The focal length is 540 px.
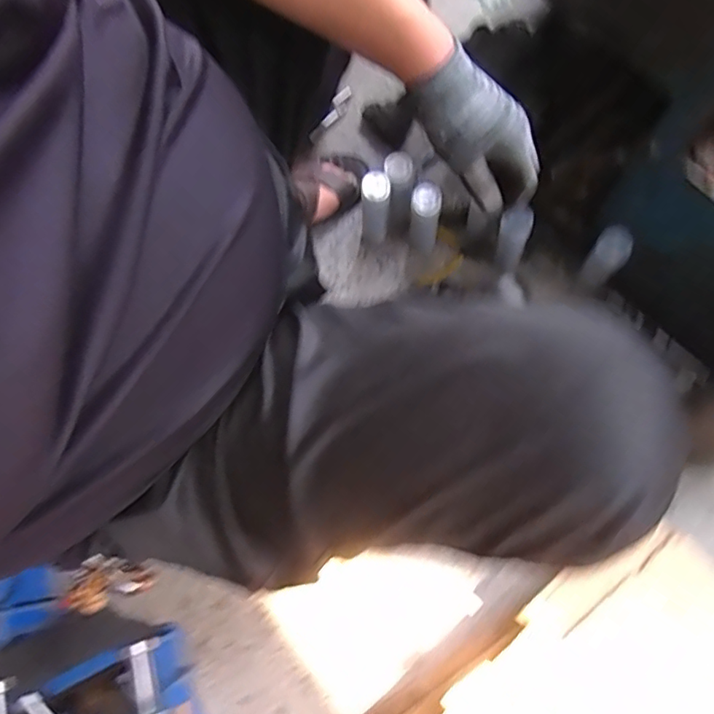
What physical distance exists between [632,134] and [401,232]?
1.189 ft

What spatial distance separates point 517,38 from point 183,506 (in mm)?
799

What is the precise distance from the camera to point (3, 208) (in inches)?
8.99

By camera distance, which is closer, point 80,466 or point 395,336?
point 80,466

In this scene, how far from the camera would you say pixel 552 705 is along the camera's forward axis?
0.60 meters

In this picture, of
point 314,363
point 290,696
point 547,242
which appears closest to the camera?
point 314,363

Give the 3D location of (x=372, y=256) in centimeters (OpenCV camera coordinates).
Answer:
(2.5, -16.3, 87.5)

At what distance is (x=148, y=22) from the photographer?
0.31m

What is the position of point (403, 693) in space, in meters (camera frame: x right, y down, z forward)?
(0.059, 0.419, 0.671)

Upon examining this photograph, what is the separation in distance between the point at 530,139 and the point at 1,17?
414 millimetres

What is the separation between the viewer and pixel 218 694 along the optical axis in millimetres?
686

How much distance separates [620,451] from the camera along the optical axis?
255 millimetres

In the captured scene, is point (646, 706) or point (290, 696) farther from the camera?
point (290, 696)

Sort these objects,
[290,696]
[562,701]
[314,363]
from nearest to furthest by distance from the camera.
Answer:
[314,363] → [562,701] → [290,696]

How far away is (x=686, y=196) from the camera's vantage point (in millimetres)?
640

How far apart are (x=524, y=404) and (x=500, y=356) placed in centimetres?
3.2

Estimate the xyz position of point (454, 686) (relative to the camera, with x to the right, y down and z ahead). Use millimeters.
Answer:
(111, 375, 612)

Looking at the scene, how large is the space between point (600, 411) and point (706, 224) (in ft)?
1.69

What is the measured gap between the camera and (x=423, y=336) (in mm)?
330

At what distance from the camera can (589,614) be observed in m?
0.64

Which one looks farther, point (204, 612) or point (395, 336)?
point (204, 612)

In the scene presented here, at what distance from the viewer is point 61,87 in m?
0.25

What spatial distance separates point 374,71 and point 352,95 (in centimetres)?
5.5
